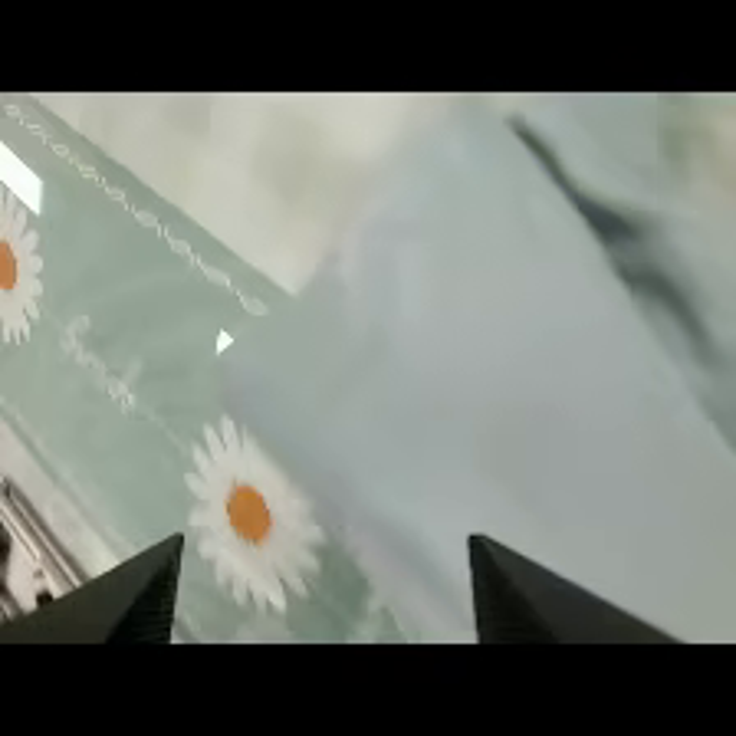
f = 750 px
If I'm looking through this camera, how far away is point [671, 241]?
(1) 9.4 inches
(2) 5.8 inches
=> (1)
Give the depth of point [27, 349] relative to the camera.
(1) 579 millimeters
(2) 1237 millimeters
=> (1)
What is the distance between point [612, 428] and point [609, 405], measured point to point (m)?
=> 0.008 meters
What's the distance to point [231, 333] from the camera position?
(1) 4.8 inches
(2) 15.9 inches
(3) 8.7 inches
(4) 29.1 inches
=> (2)
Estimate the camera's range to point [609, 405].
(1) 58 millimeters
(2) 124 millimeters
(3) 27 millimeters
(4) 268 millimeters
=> (4)
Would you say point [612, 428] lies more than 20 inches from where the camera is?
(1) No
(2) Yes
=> (1)
